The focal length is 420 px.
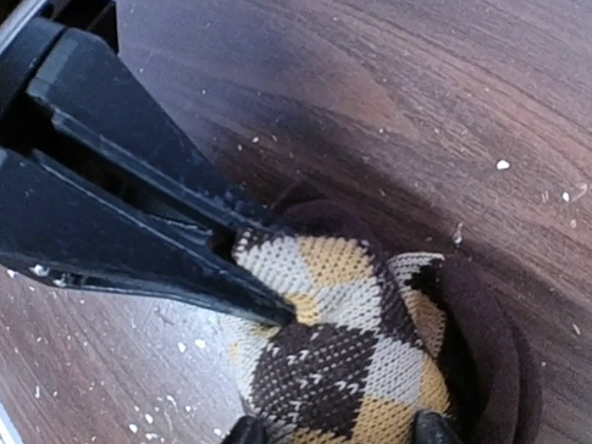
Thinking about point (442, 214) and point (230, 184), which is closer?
point (230, 184)

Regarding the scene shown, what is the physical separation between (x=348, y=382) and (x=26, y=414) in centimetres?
23.2

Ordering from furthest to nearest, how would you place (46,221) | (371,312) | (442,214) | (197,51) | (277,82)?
(197,51) → (277,82) → (442,214) → (371,312) → (46,221)

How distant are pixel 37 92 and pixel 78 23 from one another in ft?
0.120

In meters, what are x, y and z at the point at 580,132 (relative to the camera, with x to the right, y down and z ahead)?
(0.084, -0.027, 0.101)

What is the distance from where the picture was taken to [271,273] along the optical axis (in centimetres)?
9.0

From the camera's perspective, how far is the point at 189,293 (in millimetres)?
85

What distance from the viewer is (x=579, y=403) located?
0.304 feet

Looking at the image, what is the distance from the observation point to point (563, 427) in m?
0.094

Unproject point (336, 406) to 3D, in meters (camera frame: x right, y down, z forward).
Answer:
(0.008, 0.039, 0.082)

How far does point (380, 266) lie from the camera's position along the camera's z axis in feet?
0.303

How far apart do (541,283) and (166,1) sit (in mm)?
203

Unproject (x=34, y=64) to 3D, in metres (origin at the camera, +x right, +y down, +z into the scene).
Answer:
(-0.054, -0.032, 0.070)

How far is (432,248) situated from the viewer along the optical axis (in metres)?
0.118

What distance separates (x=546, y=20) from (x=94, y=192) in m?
0.139

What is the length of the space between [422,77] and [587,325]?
0.092m

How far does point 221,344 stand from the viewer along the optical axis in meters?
0.145

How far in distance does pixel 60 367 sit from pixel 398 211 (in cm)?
18.7

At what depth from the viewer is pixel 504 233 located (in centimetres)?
10.9

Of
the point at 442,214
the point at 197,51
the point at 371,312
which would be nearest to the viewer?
the point at 371,312

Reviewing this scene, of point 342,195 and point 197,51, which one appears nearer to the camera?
point 342,195

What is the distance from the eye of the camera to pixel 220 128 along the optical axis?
0.156 metres

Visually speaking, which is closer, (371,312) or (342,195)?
(371,312)
